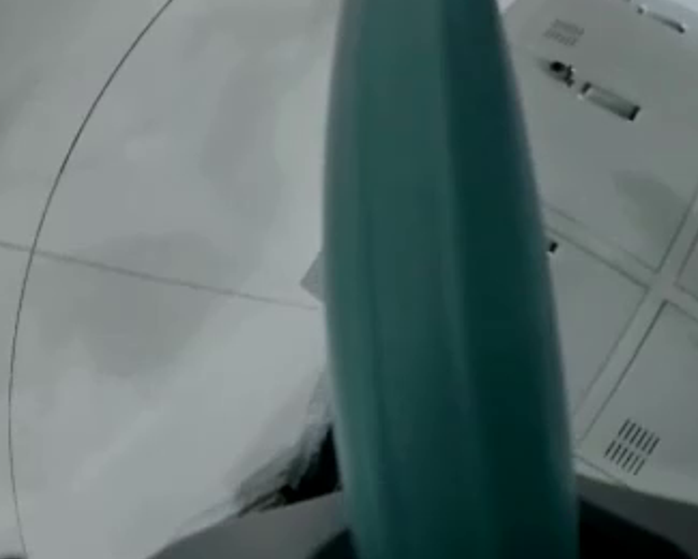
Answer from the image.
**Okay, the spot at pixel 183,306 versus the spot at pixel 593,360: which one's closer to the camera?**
The spot at pixel 593,360 is closer.

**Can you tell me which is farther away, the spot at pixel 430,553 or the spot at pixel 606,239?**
My answer is the spot at pixel 606,239.

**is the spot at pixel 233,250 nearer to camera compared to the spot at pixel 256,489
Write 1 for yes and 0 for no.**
1

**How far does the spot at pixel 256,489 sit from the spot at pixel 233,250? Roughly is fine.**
Just about 67 centimetres.

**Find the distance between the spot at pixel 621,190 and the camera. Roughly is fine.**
The spot at pixel 621,190 sits about 34 centimetres away.

